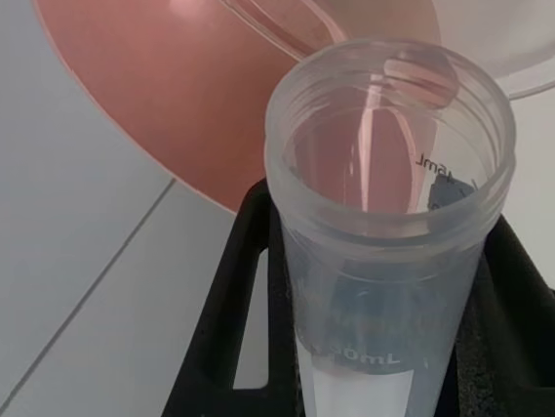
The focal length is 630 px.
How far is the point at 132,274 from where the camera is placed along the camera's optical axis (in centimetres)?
43.9

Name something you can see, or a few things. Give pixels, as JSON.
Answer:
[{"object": "held tube", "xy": [379, 260]}]

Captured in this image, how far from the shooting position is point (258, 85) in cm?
27.9

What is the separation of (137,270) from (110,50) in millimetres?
217

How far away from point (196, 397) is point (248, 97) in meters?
0.21

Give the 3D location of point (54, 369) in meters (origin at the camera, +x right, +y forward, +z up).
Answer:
(-0.139, 0.400, -0.101)

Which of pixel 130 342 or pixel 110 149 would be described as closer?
pixel 110 149

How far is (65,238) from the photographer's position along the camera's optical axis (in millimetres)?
371

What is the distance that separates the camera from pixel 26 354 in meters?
0.38

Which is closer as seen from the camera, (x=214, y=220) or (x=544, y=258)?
(x=544, y=258)

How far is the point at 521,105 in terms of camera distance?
0.813 feet

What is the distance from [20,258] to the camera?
0.35 metres

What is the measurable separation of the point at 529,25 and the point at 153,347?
37.3 centimetres

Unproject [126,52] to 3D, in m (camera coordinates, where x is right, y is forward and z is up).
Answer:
(-0.061, 0.259, 0.063)

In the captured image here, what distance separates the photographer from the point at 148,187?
42.2cm

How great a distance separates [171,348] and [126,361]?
0.186ft

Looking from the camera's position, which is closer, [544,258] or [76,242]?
[544,258]

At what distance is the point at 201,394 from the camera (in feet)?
0.26
